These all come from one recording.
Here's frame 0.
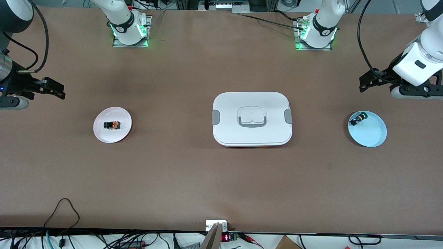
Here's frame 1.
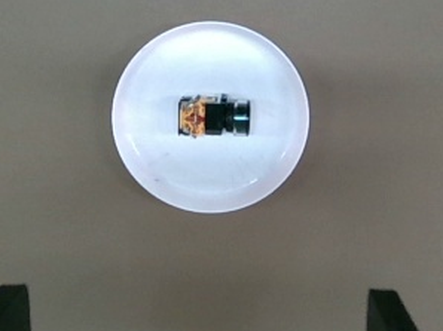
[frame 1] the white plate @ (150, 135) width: 7.3 inches.
